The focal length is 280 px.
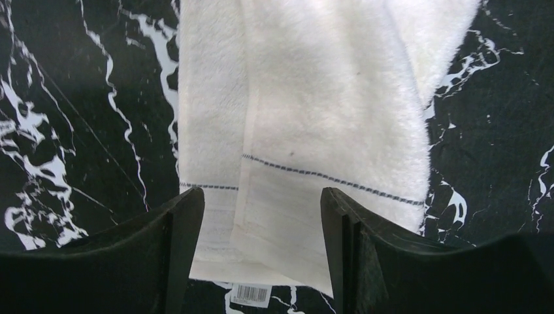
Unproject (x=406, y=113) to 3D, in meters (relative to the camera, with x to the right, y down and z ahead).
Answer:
(0.064, -0.023, 0.140)

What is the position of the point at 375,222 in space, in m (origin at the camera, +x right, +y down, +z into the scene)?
(0.033, 0.021, 0.094)

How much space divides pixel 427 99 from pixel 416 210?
66 millimetres

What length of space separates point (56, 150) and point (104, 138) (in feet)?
0.115

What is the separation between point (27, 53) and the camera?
0.166m

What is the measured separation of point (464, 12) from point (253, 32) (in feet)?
0.381

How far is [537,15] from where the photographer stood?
0.155 metres

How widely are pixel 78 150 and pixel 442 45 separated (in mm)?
233

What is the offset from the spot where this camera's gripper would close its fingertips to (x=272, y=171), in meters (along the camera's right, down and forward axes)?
(0.005, -0.010, 0.030)

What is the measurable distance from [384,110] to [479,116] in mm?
76

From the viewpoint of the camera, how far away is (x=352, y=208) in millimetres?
108

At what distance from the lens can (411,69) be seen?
0.476ft

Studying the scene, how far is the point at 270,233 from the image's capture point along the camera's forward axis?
190 millimetres

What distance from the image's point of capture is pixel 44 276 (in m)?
0.046

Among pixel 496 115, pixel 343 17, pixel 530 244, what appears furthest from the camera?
pixel 496 115

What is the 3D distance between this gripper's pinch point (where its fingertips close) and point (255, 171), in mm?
35

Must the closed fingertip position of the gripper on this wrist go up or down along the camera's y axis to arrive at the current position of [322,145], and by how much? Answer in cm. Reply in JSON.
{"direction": "up", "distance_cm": 2.5}

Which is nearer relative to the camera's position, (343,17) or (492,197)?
(343,17)

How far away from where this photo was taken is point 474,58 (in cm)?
16.3

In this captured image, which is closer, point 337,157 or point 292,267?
point 337,157

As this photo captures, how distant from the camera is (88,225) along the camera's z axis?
0.203m

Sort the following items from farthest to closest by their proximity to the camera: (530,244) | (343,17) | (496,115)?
(496,115), (343,17), (530,244)

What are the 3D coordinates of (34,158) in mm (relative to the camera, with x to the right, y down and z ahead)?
(-163, -1, 188)

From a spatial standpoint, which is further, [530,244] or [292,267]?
[292,267]

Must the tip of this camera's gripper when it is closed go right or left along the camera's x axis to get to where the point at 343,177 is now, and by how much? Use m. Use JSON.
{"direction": "right", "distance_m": 0.047}

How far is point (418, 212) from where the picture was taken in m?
0.154

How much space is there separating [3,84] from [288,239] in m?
0.202
